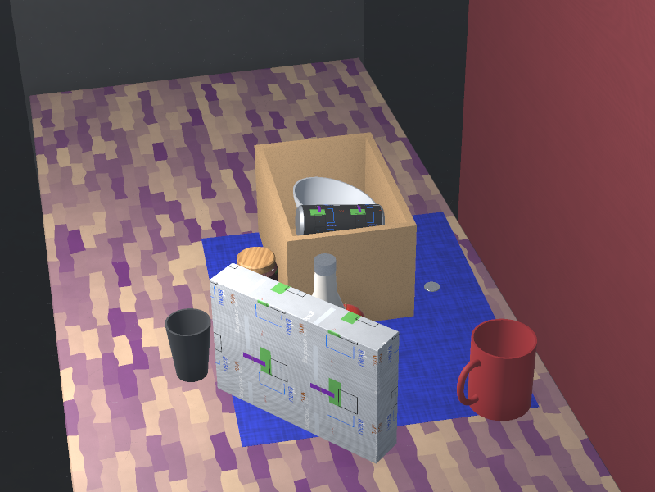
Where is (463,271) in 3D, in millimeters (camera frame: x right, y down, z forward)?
(226, 43, 2171)

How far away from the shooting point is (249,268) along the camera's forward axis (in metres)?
2.001

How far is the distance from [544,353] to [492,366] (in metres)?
0.929

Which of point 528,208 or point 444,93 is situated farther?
point 444,93

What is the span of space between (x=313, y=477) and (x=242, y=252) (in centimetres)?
41.8

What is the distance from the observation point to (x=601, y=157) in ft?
7.495

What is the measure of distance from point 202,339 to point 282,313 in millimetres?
189

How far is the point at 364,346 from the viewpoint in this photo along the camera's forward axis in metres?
1.691

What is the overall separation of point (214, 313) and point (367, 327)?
0.247m

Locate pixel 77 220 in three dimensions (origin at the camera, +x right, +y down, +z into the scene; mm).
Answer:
(-442, -44, 2316)

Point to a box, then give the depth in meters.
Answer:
(306,361), 1.775 meters

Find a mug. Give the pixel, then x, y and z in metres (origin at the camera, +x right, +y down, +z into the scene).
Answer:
(499, 376), at (0.239, 0.181, 1.817)

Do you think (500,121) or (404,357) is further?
(500,121)

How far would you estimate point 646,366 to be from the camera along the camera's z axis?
7.287 feet

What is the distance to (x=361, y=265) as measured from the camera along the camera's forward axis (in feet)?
6.546

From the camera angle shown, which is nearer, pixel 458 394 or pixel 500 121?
pixel 458 394

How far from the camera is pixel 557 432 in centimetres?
183.9

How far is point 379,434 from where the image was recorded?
5.794 ft

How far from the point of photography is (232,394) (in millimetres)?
1913
